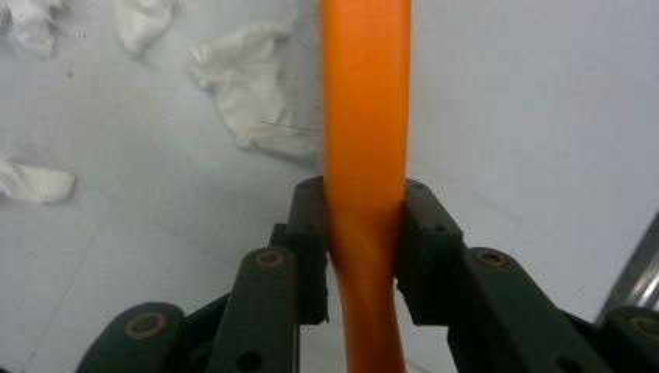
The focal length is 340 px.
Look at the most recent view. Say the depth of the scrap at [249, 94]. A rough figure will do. 16 cm.
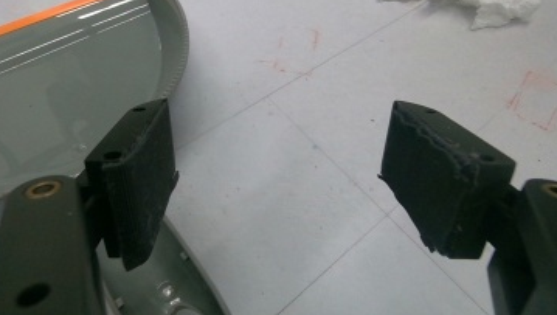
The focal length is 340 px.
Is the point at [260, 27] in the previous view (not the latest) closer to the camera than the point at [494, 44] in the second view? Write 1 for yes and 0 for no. 1
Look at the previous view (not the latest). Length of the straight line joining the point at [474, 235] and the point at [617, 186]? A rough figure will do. 8 cm.
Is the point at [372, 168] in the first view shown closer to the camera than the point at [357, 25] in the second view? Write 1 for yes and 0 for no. 1
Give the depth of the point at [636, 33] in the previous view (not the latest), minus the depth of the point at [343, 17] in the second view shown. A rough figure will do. -8 cm.
